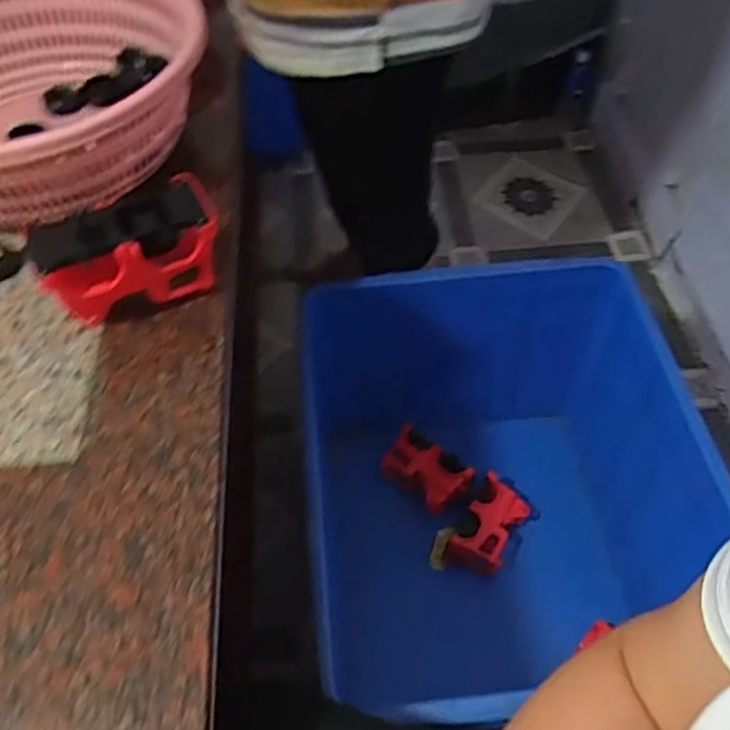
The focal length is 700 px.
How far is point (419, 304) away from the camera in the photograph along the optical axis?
1071 millimetres

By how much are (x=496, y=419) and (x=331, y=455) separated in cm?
32.0

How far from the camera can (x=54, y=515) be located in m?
0.531

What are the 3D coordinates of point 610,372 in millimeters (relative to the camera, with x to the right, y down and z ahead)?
(395, 13, 1120)

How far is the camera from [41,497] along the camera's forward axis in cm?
53.7

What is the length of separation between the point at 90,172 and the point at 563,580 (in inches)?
38.20

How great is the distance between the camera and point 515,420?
1281mm

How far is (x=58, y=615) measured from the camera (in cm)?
48.1

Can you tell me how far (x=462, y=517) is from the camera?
1156mm

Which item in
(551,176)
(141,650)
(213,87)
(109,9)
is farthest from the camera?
(551,176)

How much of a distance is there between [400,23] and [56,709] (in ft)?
2.179

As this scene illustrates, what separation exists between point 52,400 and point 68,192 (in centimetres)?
21.3

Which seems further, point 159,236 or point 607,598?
point 607,598

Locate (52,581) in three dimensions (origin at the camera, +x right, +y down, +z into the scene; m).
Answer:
(-0.223, 0.155, 0.498)

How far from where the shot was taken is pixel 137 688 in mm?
451

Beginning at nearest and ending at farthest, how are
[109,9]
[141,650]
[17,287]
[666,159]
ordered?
[141,650]
[17,287]
[109,9]
[666,159]

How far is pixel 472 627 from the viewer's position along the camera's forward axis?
3.917ft

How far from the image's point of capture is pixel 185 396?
1.940 ft

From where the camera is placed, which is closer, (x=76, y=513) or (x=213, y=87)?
(x=76, y=513)

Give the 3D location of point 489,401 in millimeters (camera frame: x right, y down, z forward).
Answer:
(224, 65, 1259)

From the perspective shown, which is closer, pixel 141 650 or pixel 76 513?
pixel 141 650

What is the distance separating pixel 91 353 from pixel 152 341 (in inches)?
2.17
